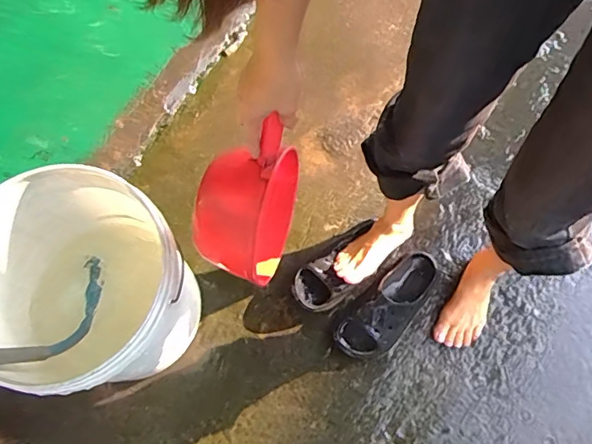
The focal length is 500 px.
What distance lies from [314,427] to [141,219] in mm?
487

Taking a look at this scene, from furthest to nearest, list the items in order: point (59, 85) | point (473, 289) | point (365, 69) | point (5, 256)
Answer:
point (365, 69) → point (59, 85) → point (473, 289) → point (5, 256)

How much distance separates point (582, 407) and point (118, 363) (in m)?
0.834

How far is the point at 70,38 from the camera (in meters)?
1.117

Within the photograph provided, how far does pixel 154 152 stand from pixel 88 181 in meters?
0.384

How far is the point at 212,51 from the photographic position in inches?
47.27

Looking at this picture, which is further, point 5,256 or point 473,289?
point 473,289

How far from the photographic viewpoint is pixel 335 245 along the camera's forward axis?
3.345 ft

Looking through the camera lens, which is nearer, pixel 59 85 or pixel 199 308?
pixel 199 308

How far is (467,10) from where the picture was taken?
470mm

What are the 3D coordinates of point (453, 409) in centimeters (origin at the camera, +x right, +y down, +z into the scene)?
(29.1, 34.6, 92.8)

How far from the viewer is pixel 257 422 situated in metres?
0.925

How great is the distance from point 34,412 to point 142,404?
7.61 inches

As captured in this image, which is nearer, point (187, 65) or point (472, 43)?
point (472, 43)

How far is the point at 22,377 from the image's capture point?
0.700 meters

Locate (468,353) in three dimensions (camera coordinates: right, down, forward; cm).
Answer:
(33.0, 25.2, 96.0)

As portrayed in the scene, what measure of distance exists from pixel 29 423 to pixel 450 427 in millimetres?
764

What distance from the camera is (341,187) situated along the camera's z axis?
1.096 metres

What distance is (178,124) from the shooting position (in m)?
1.148

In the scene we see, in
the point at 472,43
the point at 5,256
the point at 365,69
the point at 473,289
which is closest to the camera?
the point at 472,43

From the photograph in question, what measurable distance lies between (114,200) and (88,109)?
1.294ft

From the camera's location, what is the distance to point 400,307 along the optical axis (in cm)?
94.0

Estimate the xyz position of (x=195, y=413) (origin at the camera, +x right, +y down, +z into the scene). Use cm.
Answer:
(-18.7, 35.4, 93.0)
